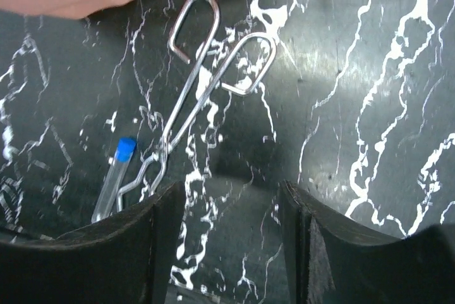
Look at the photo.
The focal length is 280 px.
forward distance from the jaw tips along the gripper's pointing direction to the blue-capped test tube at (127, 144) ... 0.066 m.
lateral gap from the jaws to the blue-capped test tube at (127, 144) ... Left by 0.085 m.
